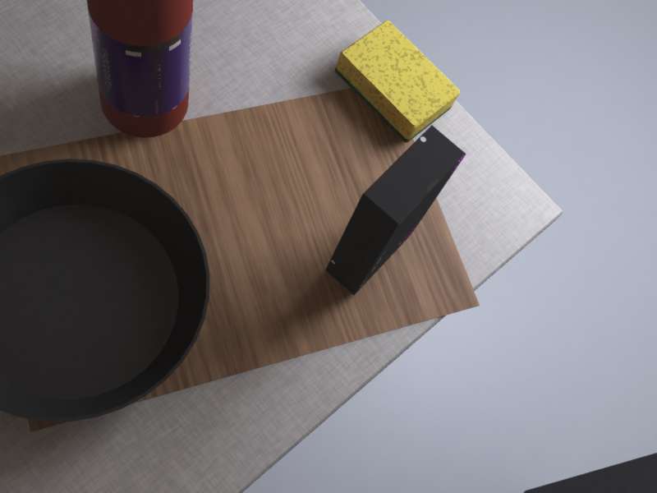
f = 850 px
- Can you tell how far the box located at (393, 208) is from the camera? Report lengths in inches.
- Approx. 26.3 in
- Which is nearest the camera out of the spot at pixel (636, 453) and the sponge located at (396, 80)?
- The sponge located at (396, 80)
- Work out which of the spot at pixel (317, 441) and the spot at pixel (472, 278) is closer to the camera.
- The spot at pixel (472, 278)
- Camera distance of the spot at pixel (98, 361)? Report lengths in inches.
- Approx. 29.5 in
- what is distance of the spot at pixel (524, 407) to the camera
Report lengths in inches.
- Approx. 59.1 in
